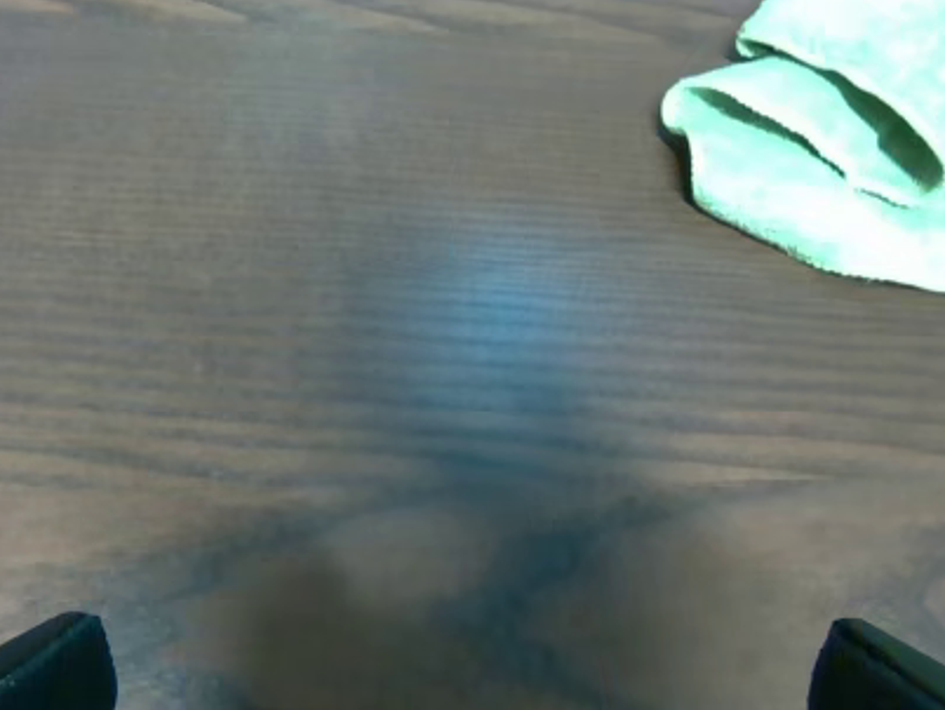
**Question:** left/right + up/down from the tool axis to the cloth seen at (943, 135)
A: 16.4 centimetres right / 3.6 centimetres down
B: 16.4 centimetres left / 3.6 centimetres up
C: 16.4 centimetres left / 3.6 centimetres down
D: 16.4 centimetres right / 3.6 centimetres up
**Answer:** D

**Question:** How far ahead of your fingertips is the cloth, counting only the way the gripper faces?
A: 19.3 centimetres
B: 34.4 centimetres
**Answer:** A

